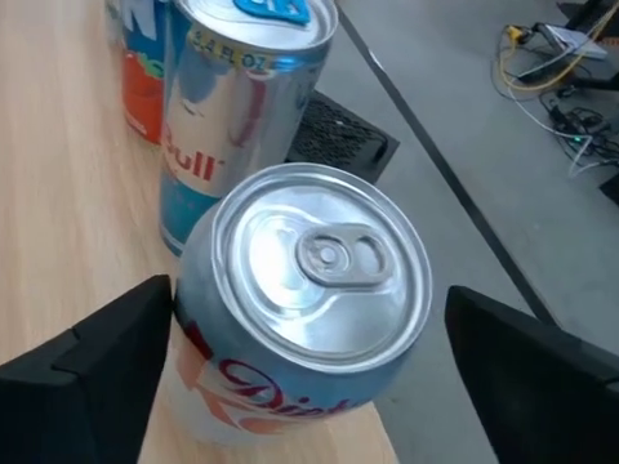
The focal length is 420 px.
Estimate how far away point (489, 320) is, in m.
0.087
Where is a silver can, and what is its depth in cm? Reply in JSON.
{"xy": [298, 309], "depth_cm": 8.5}
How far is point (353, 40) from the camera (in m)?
2.219
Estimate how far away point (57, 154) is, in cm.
23.3
